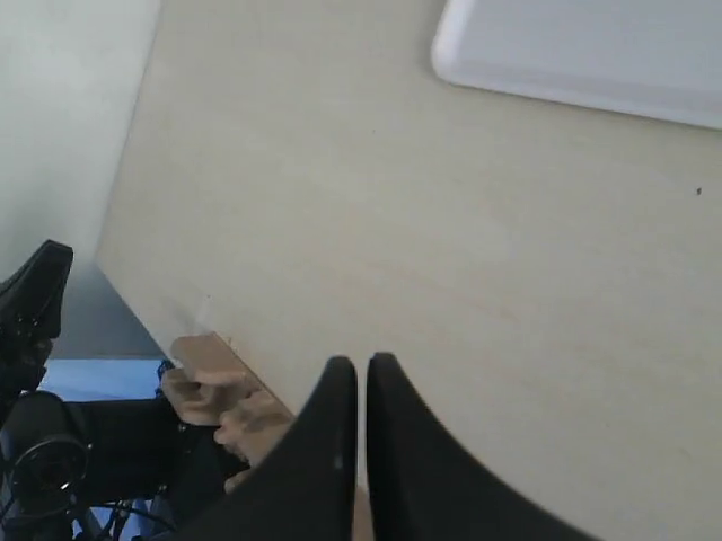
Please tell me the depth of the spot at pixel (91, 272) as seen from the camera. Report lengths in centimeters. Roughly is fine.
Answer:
91 cm
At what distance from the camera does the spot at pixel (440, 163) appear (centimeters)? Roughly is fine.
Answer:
42 cm
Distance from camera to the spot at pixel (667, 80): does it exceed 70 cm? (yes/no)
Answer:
No
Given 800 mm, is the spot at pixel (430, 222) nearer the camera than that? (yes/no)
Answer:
Yes
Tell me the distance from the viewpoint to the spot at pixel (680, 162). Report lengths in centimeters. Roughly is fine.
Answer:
30 cm
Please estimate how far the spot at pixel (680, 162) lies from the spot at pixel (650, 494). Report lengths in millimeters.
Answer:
171 mm
